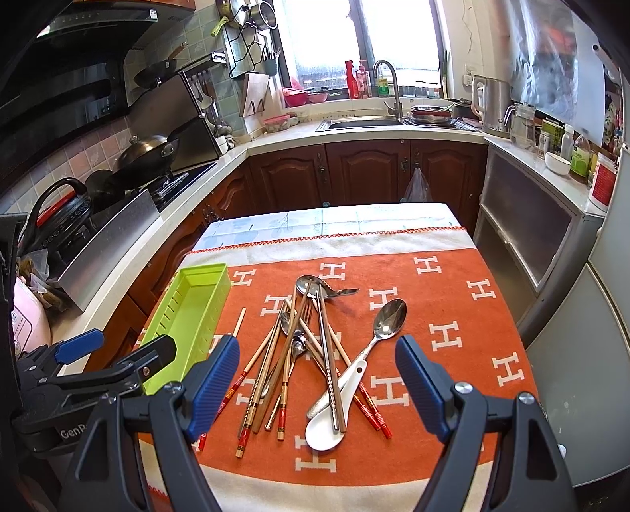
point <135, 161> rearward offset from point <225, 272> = 18.3 centimetres
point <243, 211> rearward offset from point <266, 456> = 80.5 centimetres
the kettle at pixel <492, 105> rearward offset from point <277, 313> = 35.5 centimetres
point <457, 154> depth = 88.3 centimetres
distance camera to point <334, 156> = 99.6 centimetres
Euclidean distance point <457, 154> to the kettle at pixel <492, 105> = 34.4 centimetres
